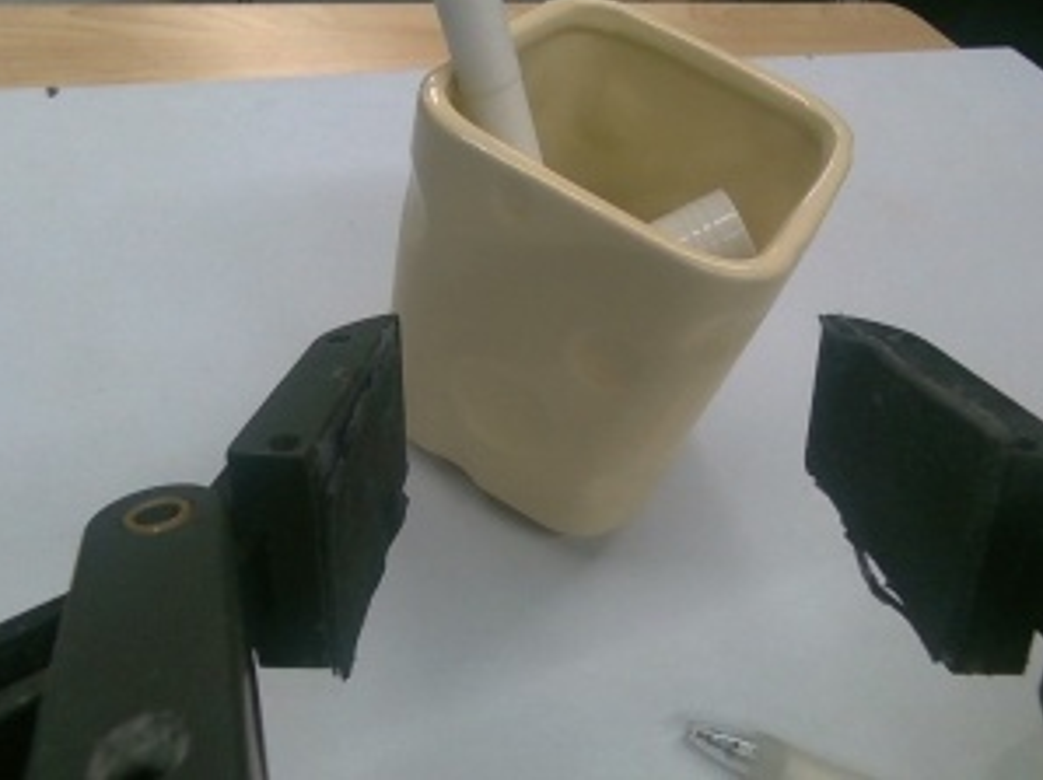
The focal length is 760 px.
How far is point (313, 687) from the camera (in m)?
0.177
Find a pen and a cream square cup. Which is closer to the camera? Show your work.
Pen: pixel (726, 746), depth ≈ 18.8 cm
Cream square cup: pixel (579, 323), depth ≈ 15.3 cm
Depths: 15.3 < 18.8
Closer to the camera: cream square cup
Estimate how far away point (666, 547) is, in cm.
22.2
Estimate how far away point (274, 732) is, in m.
0.170
